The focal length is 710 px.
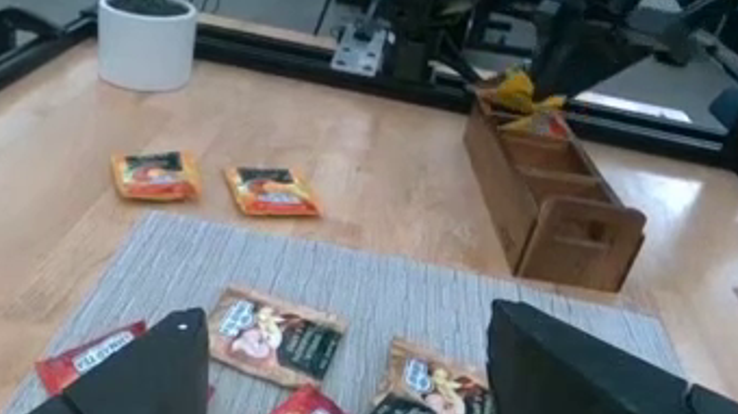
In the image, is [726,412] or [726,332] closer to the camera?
[726,412]

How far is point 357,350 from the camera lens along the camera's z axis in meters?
0.40

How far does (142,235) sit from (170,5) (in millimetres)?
307

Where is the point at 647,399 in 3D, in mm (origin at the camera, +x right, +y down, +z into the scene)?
(28, 20, 76)

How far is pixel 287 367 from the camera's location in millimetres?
358

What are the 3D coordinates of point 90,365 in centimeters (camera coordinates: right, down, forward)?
(-13.9, 7.9, 33.6)

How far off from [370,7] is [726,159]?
41.2 cm

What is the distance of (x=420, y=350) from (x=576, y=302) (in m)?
0.15

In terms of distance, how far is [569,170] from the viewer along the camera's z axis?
1.909 feet

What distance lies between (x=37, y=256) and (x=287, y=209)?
0.18m

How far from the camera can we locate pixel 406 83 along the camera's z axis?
771 millimetres

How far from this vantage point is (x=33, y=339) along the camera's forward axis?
13.79 inches

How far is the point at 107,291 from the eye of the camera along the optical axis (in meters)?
0.40

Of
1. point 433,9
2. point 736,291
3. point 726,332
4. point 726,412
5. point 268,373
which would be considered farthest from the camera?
point 433,9

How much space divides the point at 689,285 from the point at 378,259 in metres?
0.24

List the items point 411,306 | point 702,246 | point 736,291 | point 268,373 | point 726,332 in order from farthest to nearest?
point 702,246, point 736,291, point 726,332, point 411,306, point 268,373

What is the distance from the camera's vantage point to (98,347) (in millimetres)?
351

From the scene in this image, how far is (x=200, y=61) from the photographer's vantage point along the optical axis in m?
0.75

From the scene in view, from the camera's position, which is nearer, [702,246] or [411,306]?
[411,306]

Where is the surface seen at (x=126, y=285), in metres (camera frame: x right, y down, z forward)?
(-0.144, 0.047, 0.405)

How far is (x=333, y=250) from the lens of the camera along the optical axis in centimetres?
48.4

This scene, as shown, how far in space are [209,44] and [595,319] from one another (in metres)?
0.50
